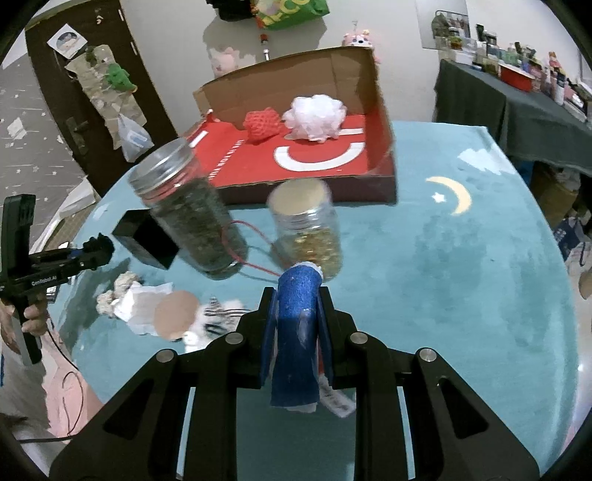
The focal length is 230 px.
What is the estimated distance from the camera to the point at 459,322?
0.418ft

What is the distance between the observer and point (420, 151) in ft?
0.895

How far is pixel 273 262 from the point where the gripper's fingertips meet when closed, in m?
0.085

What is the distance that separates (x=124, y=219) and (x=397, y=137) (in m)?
0.406

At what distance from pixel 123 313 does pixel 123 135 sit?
1346 mm

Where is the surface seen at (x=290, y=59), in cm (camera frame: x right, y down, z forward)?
(-0.6, -32.0, 32.3)

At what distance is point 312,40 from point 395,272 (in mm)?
1238

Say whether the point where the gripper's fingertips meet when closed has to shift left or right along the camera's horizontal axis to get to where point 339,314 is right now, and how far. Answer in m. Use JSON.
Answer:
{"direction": "right", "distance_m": 0.018}

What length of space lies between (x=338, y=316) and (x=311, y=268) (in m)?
0.038

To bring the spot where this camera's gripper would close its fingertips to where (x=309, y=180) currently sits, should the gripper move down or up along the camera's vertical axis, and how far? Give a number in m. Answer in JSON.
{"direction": "up", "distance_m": 0.074}

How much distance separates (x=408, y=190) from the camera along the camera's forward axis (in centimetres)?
22.9

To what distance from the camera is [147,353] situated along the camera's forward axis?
0.567 feet

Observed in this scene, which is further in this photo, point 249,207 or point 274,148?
point 274,148

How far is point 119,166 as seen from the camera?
106.7 cm

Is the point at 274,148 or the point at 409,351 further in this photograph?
the point at 274,148

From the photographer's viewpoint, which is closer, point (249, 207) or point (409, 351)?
point (409, 351)

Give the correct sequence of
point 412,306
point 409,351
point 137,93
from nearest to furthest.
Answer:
point 409,351, point 412,306, point 137,93

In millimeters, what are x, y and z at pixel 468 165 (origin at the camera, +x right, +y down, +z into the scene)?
(234, -95, 230)

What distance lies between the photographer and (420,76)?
0.833 m

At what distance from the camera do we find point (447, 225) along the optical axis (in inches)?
7.29

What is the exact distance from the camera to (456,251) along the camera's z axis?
165 mm

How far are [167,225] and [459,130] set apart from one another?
1.479 feet

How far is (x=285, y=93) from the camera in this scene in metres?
0.380

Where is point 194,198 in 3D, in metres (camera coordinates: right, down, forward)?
(-0.073, -0.028, 0.155)

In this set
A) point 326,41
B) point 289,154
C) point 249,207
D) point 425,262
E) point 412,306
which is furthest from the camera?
point 326,41

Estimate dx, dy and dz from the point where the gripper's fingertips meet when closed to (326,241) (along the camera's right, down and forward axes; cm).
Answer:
(2.1, -3.3, 2.5)

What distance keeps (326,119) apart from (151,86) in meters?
1.673
